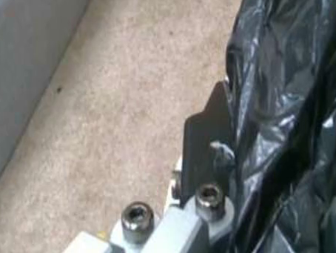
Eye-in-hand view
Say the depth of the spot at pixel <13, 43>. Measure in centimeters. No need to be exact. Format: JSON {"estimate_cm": 62}
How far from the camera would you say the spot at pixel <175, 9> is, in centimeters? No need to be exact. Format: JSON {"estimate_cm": 76}
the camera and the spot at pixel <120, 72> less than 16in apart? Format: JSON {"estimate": false}
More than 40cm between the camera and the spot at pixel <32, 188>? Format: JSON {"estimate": true}
